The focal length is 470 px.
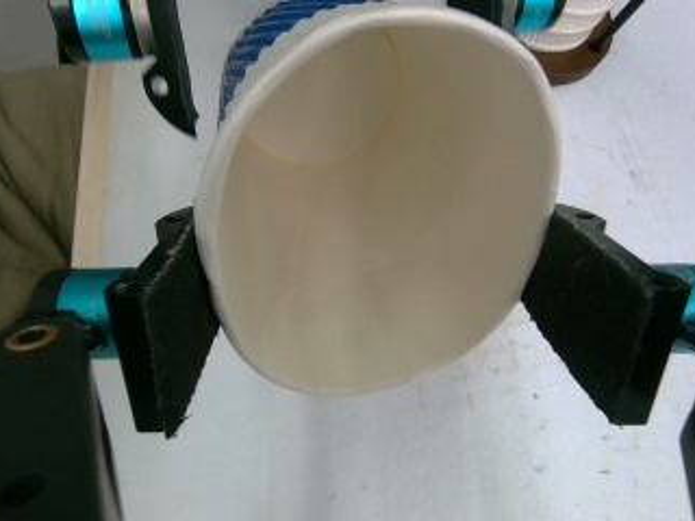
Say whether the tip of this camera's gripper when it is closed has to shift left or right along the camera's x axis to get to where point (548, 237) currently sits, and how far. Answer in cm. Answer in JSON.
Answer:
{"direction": "right", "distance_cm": 3.8}

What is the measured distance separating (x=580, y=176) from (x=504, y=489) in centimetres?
17.7

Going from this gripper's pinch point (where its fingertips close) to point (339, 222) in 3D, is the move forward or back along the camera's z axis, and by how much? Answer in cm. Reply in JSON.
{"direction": "forward", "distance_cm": 3.4}

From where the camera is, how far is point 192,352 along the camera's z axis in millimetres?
87

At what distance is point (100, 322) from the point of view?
0.254 ft

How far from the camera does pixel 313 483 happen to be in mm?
195

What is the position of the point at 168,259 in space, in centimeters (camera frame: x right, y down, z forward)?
(-3.1, 0.0, 8.1)

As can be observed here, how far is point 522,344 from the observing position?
0.233 meters

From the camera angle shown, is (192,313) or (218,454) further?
(218,454)

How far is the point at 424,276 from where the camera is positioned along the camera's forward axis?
0.130 meters

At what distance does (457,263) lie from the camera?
12.4cm

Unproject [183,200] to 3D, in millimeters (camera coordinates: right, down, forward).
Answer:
(-80, -29, 227)

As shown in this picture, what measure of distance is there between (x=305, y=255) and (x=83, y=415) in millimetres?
82

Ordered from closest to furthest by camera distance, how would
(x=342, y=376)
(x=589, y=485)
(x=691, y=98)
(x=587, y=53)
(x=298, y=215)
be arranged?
1. (x=342, y=376)
2. (x=298, y=215)
3. (x=589, y=485)
4. (x=587, y=53)
5. (x=691, y=98)

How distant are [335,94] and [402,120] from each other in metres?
0.022

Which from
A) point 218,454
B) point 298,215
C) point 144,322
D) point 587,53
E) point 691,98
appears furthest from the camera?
point 691,98

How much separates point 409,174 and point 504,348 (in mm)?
127

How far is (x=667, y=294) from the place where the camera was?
0.241 feet

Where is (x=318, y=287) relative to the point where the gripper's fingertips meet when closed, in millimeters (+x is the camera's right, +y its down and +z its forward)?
(-14, -1, 14)

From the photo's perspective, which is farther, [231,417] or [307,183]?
[231,417]

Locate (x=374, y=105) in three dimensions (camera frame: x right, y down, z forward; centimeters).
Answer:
(0.8, -4.8, 14.6)

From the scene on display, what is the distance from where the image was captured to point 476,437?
213 millimetres

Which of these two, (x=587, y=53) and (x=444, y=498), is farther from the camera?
(x=587, y=53)

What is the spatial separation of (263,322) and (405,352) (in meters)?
0.037

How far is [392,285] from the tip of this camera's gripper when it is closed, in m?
0.020

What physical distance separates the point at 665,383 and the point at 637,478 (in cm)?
5.2

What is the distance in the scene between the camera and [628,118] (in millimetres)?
300
